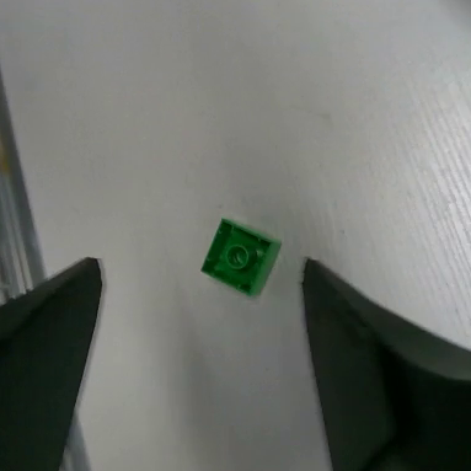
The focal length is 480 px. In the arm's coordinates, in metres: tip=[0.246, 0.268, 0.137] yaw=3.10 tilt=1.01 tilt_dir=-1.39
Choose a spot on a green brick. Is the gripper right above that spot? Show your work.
Green brick: pixel (241, 255)
Spot straight below the gripper: (285, 265)
Error right in the picture ≈ -0.021 m
Error up in the picture ≈ 0.005 m
Picture right, in the arm's axes = (cos(yaw), sin(yaw)) = (cos(3.10), sin(3.10)) = (-0.999, 0.042)
Picture up, in the arm's axes = (-sin(yaw), cos(yaw)) = (-0.042, -0.999)
Move = error right · picture right + error up · picture up = -0.021 · (-0.999, 0.042) + 0.005 · (-0.042, -0.999) = (0.021, -0.006) m
Goal = tip + move = (0.246, 0.268) + (0.021, -0.006) = (0.267, 0.262) m
Length of the move = √(0.021² + (-0.006)²) = 0.022 m
Lined up (within 0.02 m)? 0.022 ≥ 0.02, so no
